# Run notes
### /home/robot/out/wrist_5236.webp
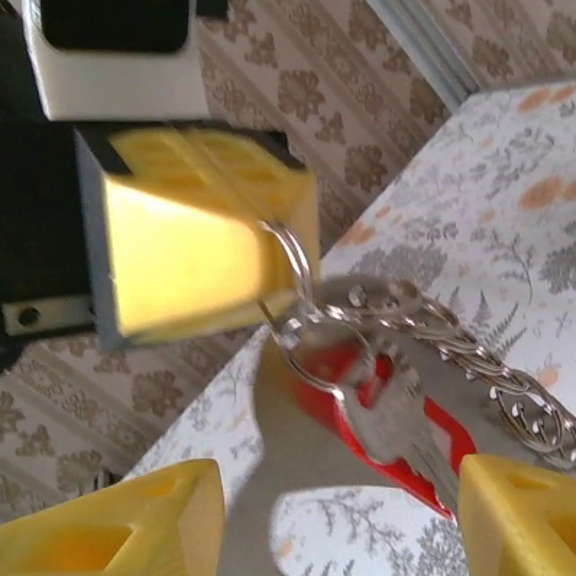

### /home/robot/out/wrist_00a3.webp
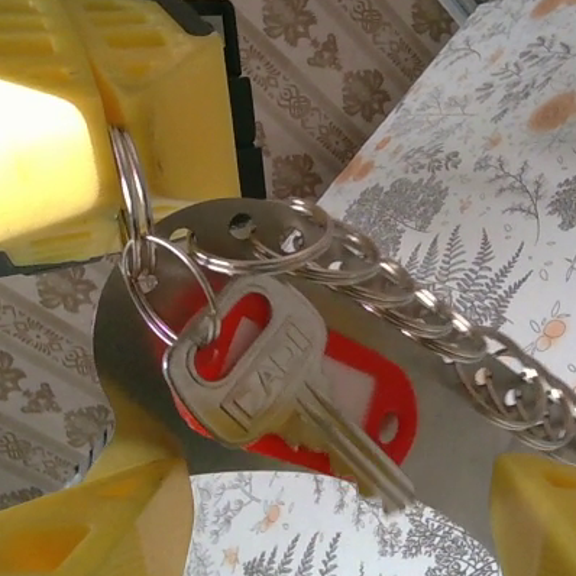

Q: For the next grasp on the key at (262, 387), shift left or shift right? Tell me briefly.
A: Left, no doubt.
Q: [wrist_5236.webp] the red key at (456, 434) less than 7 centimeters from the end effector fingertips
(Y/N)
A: Y
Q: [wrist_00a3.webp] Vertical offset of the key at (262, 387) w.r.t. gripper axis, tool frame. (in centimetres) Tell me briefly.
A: Offset is 2.0 centimeters up.
